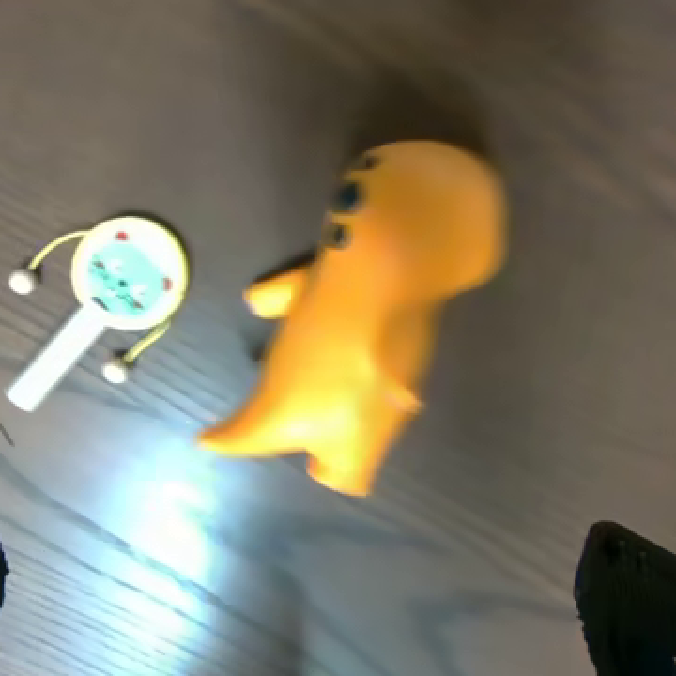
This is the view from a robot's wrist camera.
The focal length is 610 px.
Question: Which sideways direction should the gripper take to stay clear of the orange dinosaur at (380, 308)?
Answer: Left.

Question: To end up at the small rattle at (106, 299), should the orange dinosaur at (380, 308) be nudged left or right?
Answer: Left.

